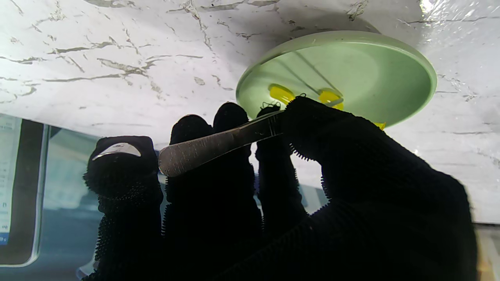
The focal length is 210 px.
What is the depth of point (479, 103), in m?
0.13
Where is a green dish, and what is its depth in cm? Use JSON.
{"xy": [375, 74], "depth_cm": 11.6}
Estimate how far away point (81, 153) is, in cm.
47.0
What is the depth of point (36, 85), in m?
0.20
